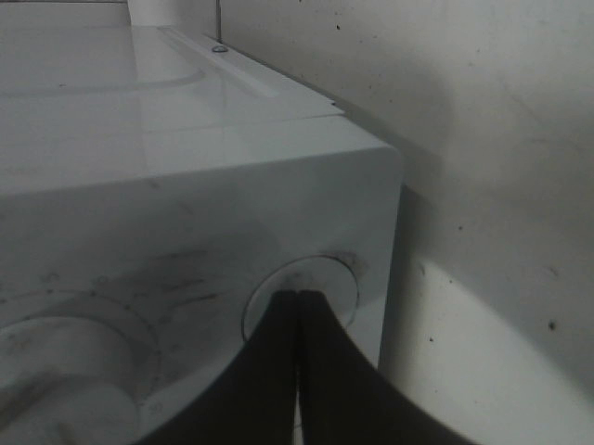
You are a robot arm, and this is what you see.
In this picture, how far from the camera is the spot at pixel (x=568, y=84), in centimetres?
9.8 centimetres
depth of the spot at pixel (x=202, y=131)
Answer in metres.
0.125 metres
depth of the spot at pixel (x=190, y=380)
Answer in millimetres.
125 millimetres
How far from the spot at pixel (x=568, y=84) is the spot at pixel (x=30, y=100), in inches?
5.7 inches
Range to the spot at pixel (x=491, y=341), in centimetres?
12.9 centimetres
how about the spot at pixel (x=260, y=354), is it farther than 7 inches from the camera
No
